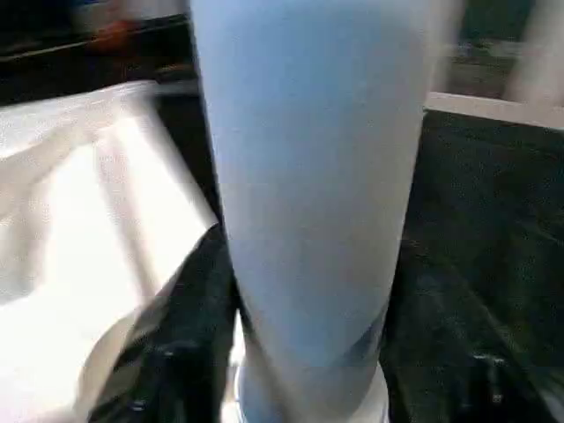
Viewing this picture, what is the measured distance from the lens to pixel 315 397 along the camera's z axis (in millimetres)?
89

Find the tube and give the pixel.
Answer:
[308, 176]

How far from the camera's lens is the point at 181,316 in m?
0.06

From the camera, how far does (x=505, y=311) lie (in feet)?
0.61

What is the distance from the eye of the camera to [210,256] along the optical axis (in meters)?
0.08

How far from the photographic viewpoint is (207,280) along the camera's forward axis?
0.07 meters

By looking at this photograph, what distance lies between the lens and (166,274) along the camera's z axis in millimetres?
205

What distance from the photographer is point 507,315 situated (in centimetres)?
18.4
